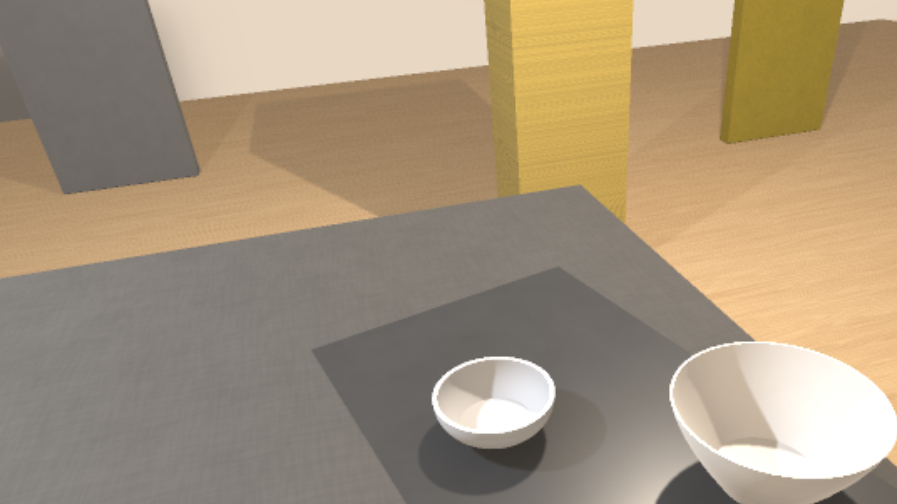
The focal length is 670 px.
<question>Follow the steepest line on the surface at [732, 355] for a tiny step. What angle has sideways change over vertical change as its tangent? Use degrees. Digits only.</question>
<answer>19</answer>
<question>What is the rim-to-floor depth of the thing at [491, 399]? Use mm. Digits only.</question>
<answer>26</answer>
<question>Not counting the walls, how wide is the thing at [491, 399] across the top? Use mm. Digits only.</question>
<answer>81</answer>
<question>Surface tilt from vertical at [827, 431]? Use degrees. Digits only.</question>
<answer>31</answer>
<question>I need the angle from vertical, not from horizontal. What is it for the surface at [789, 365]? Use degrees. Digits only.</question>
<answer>23</answer>
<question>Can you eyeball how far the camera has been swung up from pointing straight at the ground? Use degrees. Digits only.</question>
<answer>64</answer>
